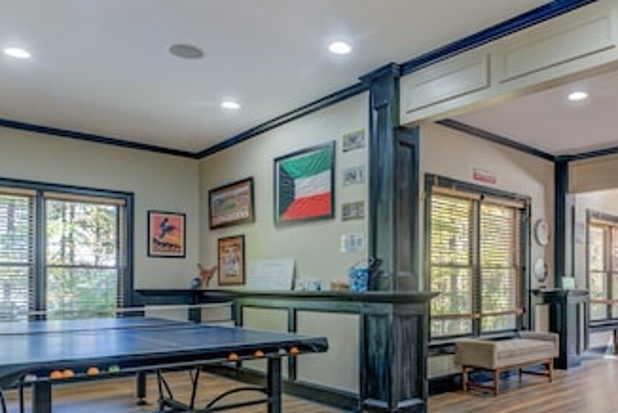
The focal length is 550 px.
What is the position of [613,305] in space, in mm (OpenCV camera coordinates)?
(4937, 1604, 8062)

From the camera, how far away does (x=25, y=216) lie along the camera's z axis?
6.61 metres

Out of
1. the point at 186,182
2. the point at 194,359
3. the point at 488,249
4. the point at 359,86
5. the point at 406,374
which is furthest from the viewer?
the point at 186,182

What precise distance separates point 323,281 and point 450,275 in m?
1.39

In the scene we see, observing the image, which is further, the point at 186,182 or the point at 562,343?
the point at 186,182

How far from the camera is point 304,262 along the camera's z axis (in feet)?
18.4

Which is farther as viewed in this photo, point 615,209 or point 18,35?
point 615,209

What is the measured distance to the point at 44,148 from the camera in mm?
6766

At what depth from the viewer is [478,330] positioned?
5.78 meters

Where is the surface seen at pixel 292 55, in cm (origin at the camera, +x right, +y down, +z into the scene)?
(-9, -116, 446)

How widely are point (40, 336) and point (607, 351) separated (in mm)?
7581

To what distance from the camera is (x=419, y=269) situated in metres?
5.30

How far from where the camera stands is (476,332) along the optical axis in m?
5.76

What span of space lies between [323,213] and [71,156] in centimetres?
328

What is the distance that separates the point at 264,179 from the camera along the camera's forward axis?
6378mm

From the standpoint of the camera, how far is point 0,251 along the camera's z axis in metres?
6.43

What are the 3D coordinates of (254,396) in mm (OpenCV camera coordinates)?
(-490, 1828, 5207)

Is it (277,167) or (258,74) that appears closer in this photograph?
(258,74)

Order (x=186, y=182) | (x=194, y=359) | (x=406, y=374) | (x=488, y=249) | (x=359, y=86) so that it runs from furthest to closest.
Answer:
1. (x=186, y=182)
2. (x=488, y=249)
3. (x=359, y=86)
4. (x=406, y=374)
5. (x=194, y=359)

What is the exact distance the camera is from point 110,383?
6.23 m

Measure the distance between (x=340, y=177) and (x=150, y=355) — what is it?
2879 millimetres

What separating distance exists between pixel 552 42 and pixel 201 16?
2299 millimetres

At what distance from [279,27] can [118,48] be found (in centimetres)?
131
